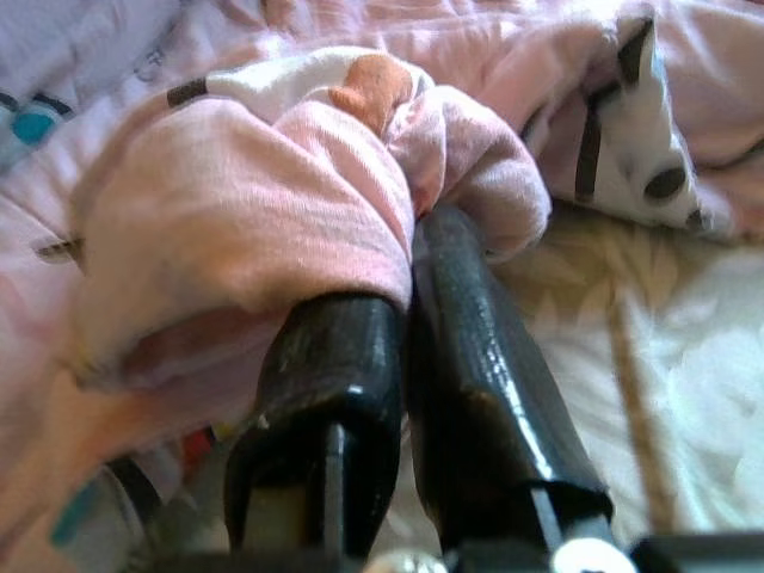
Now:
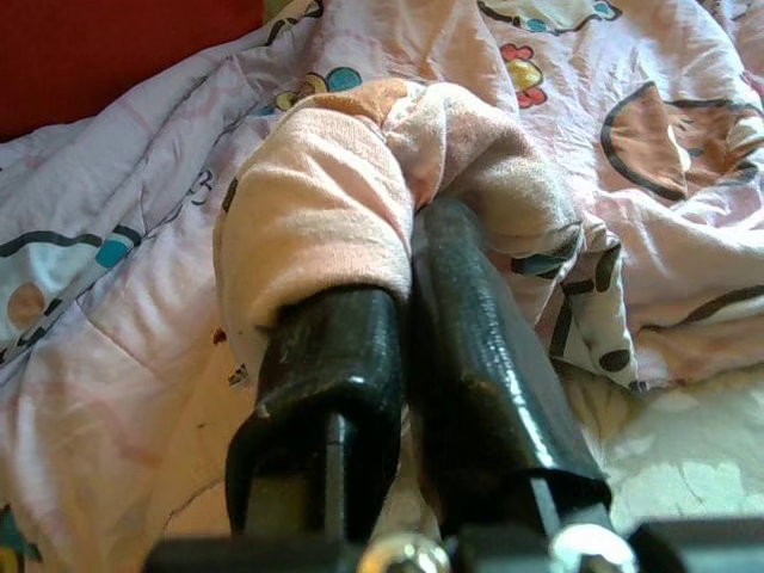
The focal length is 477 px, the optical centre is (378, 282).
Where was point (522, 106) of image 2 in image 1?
out of view
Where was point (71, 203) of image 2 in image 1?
out of view
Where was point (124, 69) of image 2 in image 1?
out of view
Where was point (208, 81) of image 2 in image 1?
out of view
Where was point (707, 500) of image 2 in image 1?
out of view
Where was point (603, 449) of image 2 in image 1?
[653, 317]
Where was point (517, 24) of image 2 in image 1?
out of view
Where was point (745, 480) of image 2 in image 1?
out of view
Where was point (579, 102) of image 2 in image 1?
out of view
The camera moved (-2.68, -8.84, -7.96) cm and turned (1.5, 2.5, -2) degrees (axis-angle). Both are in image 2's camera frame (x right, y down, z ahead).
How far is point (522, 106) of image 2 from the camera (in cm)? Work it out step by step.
Match in image 1: out of view, so can't triangulate
Estimated depth ~ 54.2 cm
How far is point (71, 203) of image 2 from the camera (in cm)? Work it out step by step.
Match in image 1: out of view, so can't triangulate
Estimated depth ~ 40.4 cm
